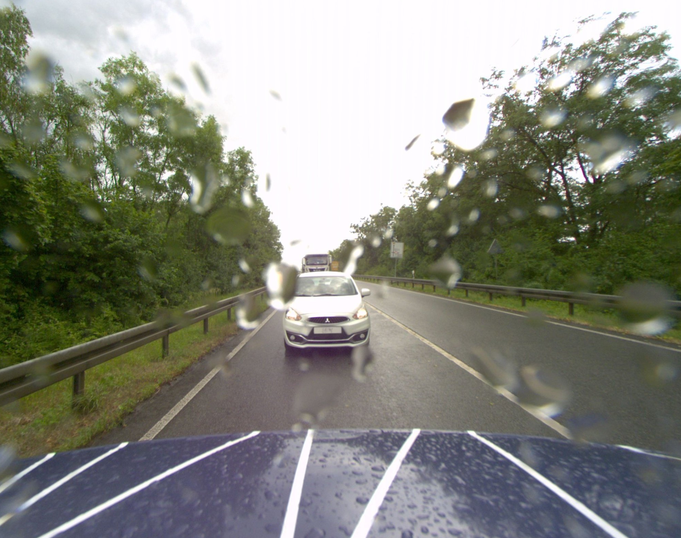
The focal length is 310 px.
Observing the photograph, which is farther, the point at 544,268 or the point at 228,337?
the point at 544,268

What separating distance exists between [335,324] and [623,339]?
20.7 ft

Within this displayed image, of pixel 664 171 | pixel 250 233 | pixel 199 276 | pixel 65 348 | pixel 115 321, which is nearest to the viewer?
pixel 65 348

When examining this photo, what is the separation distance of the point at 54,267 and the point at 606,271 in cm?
1701

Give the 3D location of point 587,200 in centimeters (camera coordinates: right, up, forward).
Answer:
(1028, 287, 1425)

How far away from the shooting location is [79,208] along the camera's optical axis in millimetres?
7424

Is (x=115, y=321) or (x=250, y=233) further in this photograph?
(x=250, y=233)

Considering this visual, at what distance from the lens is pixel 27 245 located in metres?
5.89

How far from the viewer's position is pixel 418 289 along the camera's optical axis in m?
23.2

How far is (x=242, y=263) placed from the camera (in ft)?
84.1

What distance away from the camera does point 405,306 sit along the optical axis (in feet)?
44.2

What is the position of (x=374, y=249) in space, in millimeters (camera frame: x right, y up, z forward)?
(5740, 3519, 57711)

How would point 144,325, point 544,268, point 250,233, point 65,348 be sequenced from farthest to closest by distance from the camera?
point 250,233, point 544,268, point 144,325, point 65,348

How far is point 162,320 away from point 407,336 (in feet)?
26.4

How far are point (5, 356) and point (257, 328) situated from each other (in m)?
5.25

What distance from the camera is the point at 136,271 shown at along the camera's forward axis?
29.5 feet

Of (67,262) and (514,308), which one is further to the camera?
(514,308)

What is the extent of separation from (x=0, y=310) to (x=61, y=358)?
1402 millimetres

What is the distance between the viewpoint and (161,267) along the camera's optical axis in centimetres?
1118

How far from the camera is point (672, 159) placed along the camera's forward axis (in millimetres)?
10263

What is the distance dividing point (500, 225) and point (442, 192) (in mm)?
7473

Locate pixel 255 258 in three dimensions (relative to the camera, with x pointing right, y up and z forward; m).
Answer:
(-8.37, 0.95, 29.40)

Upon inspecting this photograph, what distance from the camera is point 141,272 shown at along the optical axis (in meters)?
8.96
